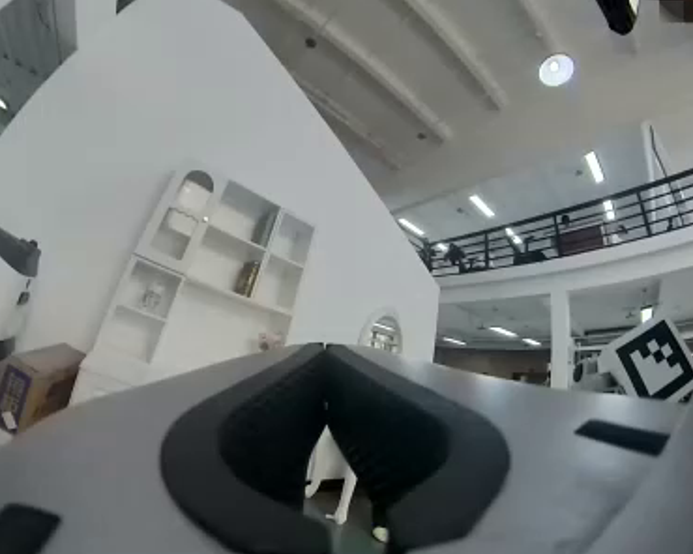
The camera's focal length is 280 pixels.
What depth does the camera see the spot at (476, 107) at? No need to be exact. 5.0 meters
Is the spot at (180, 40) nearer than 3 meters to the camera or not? Yes
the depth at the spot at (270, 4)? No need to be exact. 3.3 meters
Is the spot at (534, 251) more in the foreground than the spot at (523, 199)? Yes
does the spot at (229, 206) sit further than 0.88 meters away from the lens Yes
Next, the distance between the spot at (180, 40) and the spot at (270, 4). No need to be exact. 3.3 meters
